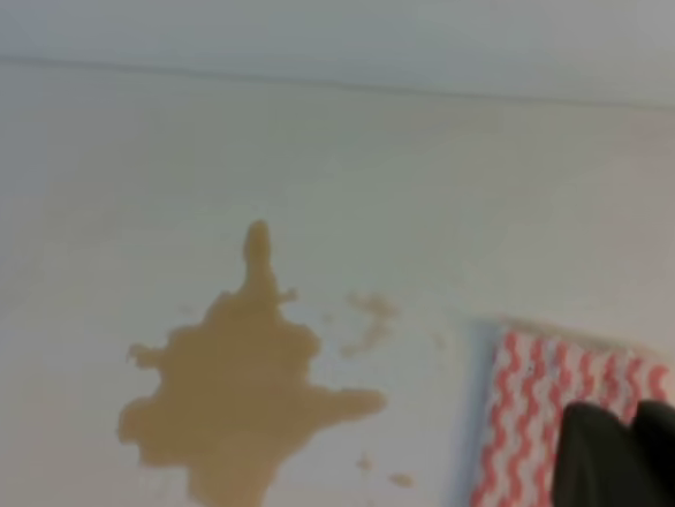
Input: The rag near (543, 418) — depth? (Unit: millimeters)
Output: Estimated at 381 millimeters.
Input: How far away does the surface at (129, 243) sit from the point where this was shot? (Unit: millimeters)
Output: It's about 484 millimeters away.
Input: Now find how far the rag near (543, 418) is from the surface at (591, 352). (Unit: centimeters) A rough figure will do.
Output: Roughly 6 centimeters in a straight line.
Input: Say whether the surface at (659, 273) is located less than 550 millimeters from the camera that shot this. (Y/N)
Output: Y.
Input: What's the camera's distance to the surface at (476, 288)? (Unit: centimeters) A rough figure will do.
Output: 44 centimeters, roughly.
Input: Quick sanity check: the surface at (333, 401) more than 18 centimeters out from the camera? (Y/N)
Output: Y.
